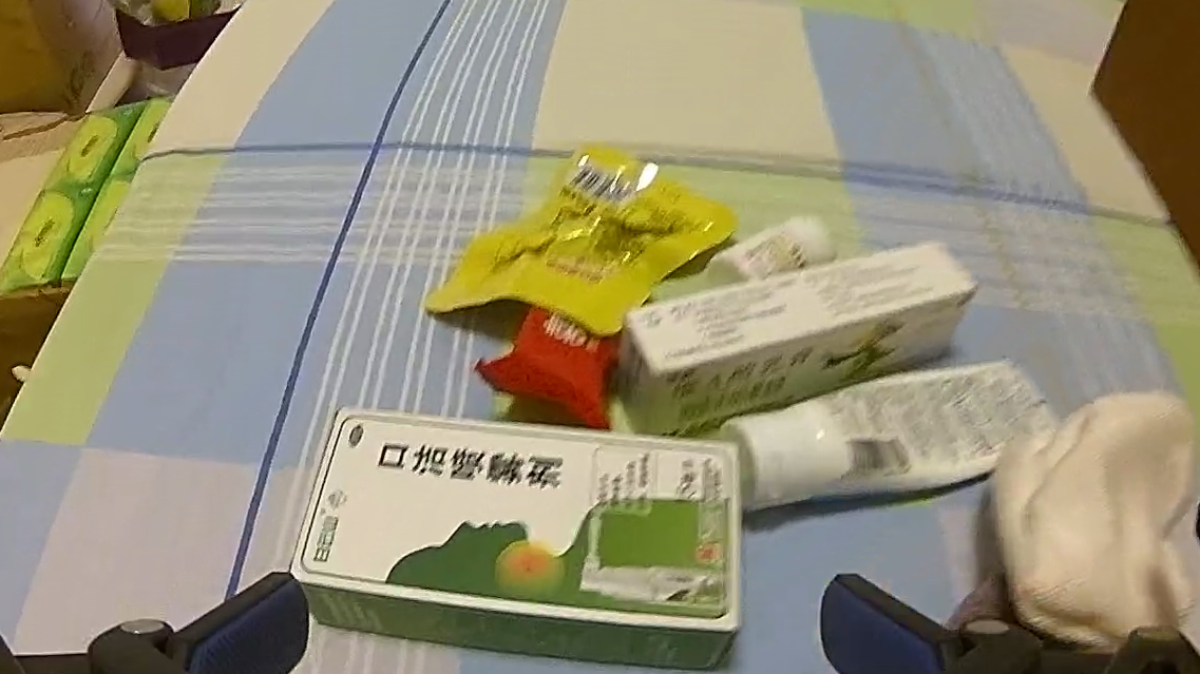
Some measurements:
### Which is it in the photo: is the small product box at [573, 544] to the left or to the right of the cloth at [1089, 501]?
left

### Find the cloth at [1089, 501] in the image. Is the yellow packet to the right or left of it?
left

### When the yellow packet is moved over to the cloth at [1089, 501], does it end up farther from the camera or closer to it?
closer

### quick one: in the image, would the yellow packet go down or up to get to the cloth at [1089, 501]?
down

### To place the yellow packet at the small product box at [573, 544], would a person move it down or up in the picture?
down

